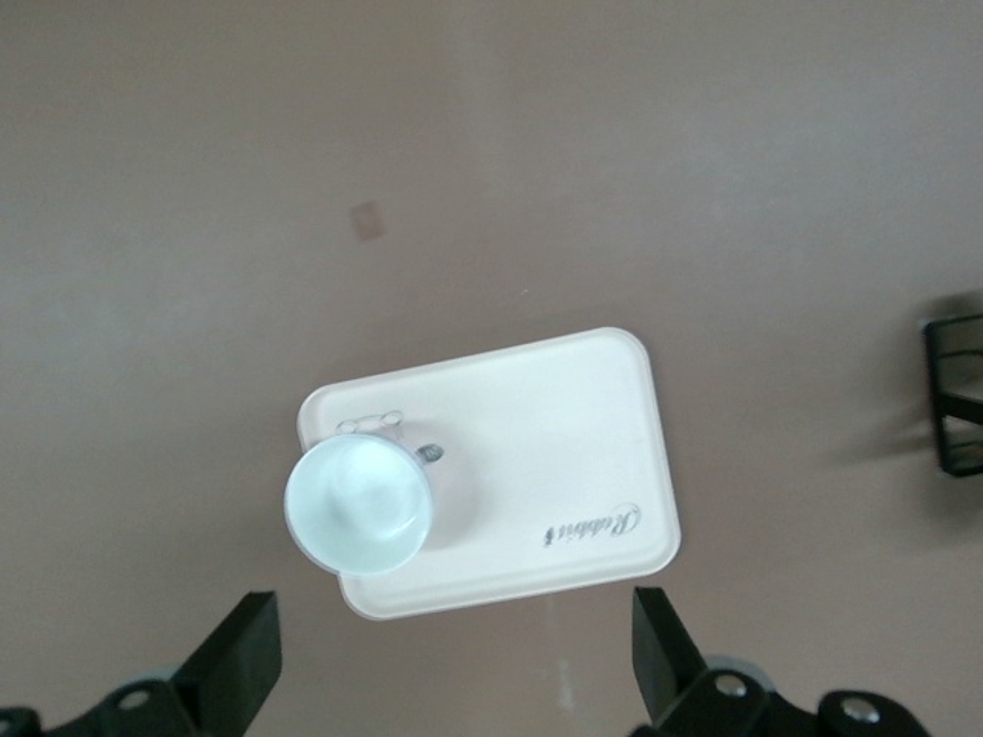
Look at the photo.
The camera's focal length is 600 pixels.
how wide is the cup @ (360, 499), more than 20cm? Answer in JSON. -> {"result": false}
What's the camera depth reading for the cup @ (360, 499), in centimeters? Answer in JSON. -> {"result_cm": 52.0}
